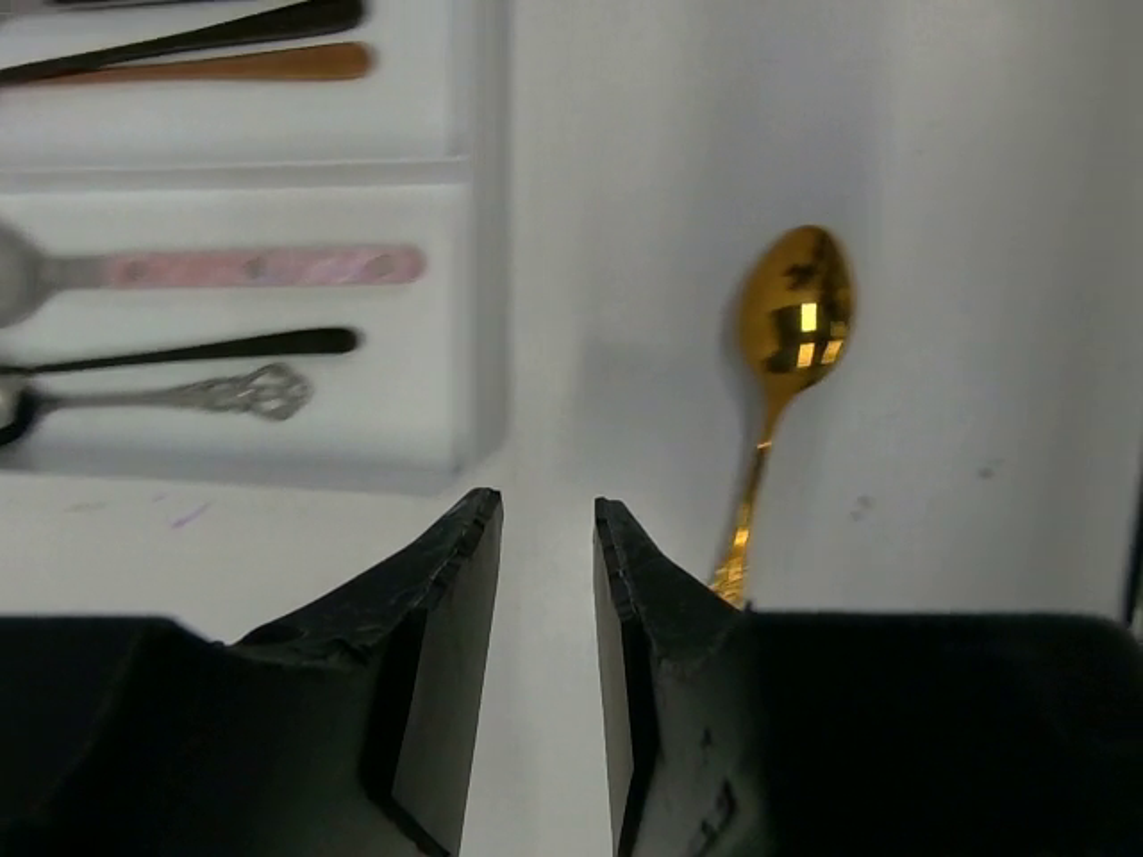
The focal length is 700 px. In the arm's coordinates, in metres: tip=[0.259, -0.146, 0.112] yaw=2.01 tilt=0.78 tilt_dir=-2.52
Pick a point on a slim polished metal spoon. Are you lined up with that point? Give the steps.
Slim polished metal spoon: pixel (795, 311)
Spot straight below the gripper: (607, 451)
Gap right in the image ≈ 0.061 m
Gap up in the image ≈ 0.048 m
Image right, in the arm's axes = (cos(yaw), sin(yaw)) = (cos(2.01), sin(2.01)) = (-0.425, 0.905)
Image up, in the arm's axes = (-sin(yaw), cos(yaw)) = (-0.905, -0.425)
Move = gap right × image right + gap up × image up = 0.061 × (-0.425, 0.905) + 0.048 × (-0.905, -0.425) = (-0.069, 0.035) m
Target = tip + move = (0.259, -0.146) + (-0.069, 0.035) = (0.190, -0.111) m
Distance to move = √((-0.069)² + 0.035²) = 0.077 m
Lined up (within 0.02 m)? 0.077 ≥ 0.02, so no
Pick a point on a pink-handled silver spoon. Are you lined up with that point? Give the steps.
Pink-handled silver spoon: pixel (33, 275)
Spot straight below the gripper: (607, 451)
Gap right in the image ≈ -0.211 m
Gap up in the image ≈ 0.061 m
Image right, in the arm's axes = (cos(yaw), sin(yaw)) = (cos(2.01), sin(2.01)) = (-0.425, 0.905)
Image up, in the arm's axes = (-sin(yaw), cos(yaw)) = (-0.905, -0.425)
Move = gap right × image right + gap up × image up = -0.211 × (-0.425, 0.905) + 0.061 × (-0.905, -0.425) = (0.034, -0.217) m
Target = tip + move = (0.259, -0.146) + (0.034, -0.217) = (0.293, -0.363) m
Distance to move = √(0.034² + (-0.217)²) = 0.220 m
Lined up (within 0.02 m)? 0.220 ≥ 0.02, so no
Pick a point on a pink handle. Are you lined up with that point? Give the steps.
Pink handle: pixel (383, 263)
Spot straight below the gripper: (607, 451)
Gap right in the image ≈ -0.077 m
Gap up in the image ≈ 0.065 m
Image right, in the arm's axes = (cos(yaw), sin(yaw)) = (cos(2.01), sin(2.01)) = (-0.425, 0.905)
Image up, in the arm's axes = (-sin(yaw), cos(yaw)) = (-0.905, -0.425)
Move = gap right × image right + gap up × image up = -0.077 × (-0.425, 0.905) + 0.065 × (-0.905, -0.425) = (-0.026, -0.097) m
Target = tip + move = (0.259, -0.146) + (-0.026, -0.097) = (0.233, -0.243) m
Distance to move = √((-0.026)² + (-0.097)²) = 0.100 m
Lined up (within 0.02 m)? 0.100 ≥ 0.02, so no
